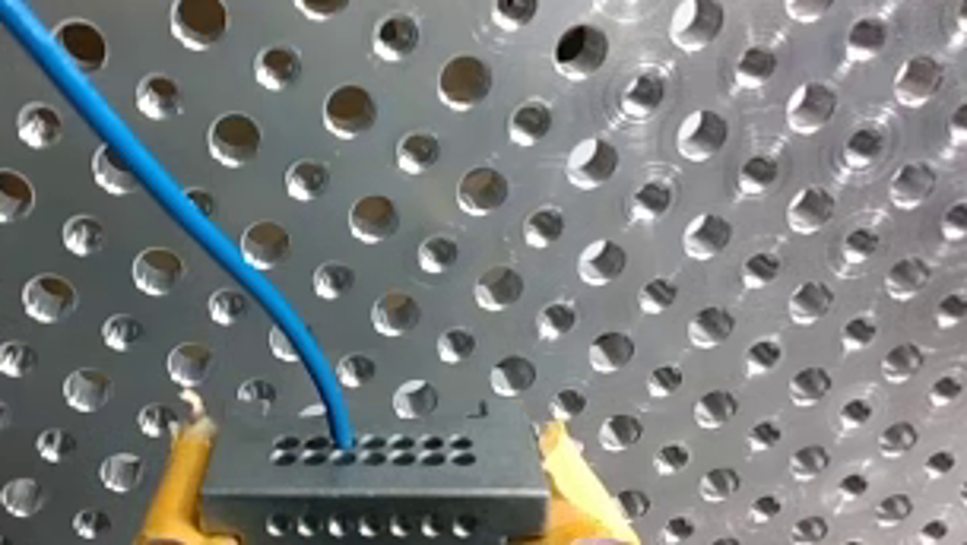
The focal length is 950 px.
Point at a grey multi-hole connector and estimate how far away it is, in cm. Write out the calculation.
Location: (435, 492)
Endpoints: (207, 481), (543, 481)
Span in the image = 543 − 207 = 336 px
Actual span ≈ 4.0 cm
Distance from the camera = focal length × actual span / span in the image = 950 × 4.0 / 336 = 11.3 cm
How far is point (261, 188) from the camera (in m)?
0.167
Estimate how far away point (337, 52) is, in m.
0.158
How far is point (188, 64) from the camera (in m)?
0.156
